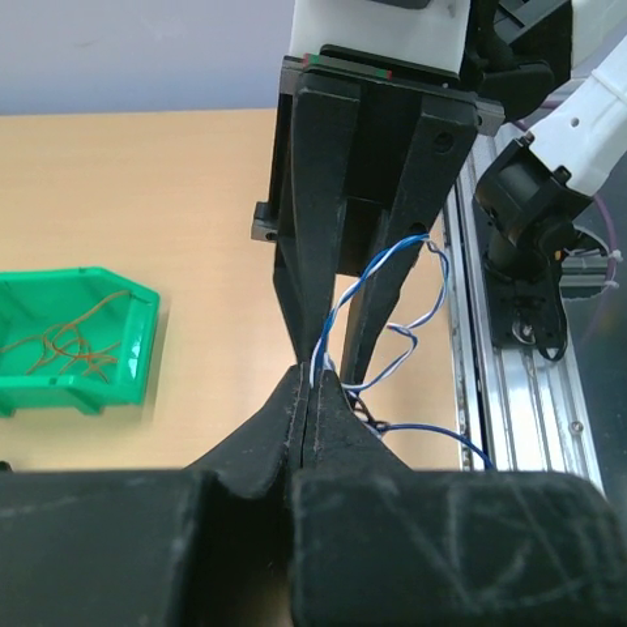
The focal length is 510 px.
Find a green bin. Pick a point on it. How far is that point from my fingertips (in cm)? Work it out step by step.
Where the fingertips would meet: at (312, 376), depth ≈ 14.9 cm
Green bin: at (5, 307), depth ≈ 51.7 cm
Ahead = object depth - fingertip depth = 51.7 - 14.9 = 36.8 cm
Right of the fingertips ≈ -32.8 cm
Down from the fingertips ≈ -3.0 cm
Distance = sqrt(ahead^2 + right^2 + down^2) = sqrt(36.8^2 + (-32.8)^2 + (-3.0)^2) = 49.4 cm
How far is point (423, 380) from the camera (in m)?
0.491
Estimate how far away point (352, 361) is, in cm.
19.5
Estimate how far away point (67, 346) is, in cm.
52.5
